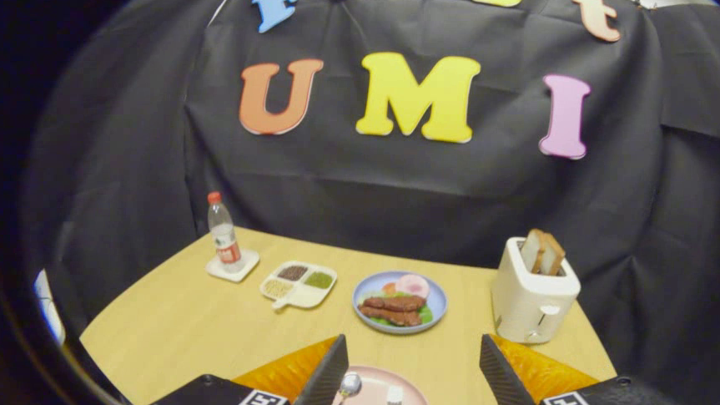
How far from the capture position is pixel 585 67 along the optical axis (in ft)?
1.646

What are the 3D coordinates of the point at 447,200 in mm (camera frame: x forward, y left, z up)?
(747, -250, 7)

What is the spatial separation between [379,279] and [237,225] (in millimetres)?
641

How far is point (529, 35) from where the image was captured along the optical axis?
54.0 cm

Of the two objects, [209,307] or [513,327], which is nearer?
[513,327]

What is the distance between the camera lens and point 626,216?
560mm

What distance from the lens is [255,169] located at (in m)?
0.868

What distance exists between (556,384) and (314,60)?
0.933 meters

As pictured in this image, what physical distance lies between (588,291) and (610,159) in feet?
1.864

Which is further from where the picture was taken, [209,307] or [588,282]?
[588,282]

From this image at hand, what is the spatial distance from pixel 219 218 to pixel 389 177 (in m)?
0.478

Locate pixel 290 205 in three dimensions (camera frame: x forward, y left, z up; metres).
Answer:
(0.872, 0.231, -0.007)

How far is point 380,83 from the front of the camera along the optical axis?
0.710m

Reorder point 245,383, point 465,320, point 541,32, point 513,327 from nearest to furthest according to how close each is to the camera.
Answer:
point 245,383, point 513,327, point 465,320, point 541,32

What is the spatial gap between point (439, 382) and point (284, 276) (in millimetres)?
424

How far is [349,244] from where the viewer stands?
86.2 centimetres

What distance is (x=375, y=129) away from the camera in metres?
0.748

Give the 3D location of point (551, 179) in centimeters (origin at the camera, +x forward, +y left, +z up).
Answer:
(65.0, -55.7, 9.2)

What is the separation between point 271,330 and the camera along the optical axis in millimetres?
450

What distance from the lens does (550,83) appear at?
0.565m

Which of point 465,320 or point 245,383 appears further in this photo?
point 465,320

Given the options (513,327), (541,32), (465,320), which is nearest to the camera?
(513,327)

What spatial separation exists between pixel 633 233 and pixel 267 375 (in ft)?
3.531
